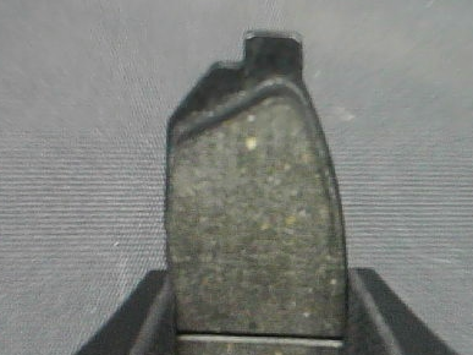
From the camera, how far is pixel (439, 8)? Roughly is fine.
319 mm
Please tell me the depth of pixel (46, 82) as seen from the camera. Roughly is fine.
290 mm
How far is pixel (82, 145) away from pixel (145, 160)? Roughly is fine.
29 mm
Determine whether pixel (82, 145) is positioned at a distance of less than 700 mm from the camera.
yes
